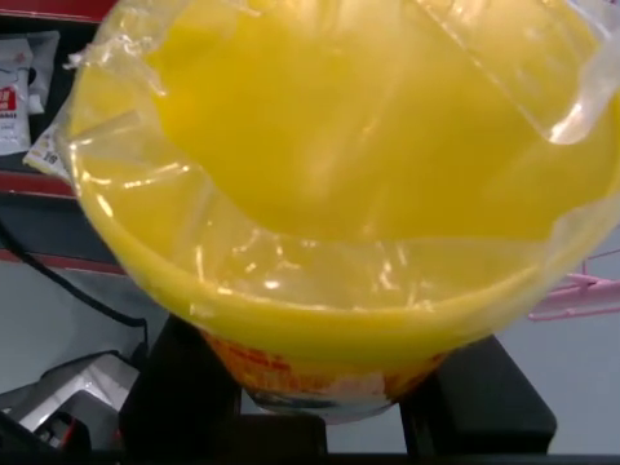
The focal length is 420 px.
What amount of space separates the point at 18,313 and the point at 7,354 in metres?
0.111

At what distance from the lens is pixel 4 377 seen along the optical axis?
1.066 metres

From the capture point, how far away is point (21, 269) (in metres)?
1.140

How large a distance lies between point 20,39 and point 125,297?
66.4cm

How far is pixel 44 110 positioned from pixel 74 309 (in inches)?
23.81

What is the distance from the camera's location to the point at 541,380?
3.787ft

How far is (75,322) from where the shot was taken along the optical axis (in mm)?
1114

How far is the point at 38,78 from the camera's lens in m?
0.748

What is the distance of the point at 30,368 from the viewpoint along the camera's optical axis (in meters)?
1.075

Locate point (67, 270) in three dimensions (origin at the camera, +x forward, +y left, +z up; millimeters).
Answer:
(1140, 679, -108)

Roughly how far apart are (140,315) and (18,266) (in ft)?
1.274

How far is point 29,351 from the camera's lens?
3.562 ft

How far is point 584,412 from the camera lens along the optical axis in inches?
44.87

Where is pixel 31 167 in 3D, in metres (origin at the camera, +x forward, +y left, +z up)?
(0.711, 0.491, 0.115)

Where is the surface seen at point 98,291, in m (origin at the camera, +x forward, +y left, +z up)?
(1.132, 0.585, -0.164)

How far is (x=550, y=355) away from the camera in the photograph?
46.43 inches
